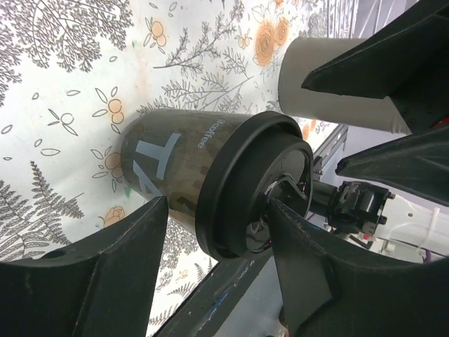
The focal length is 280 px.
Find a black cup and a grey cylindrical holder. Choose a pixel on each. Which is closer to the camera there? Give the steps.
Black cup: pixel (219, 164), depth ~ 13.0 cm
Grey cylindrical holder: pixel (307, 54), depth ~ 33.1 cm
Depths: 13.0 < 33.1
Answer: black cup
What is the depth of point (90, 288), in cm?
6.4
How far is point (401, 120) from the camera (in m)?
0.29
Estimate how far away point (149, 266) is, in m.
0.12
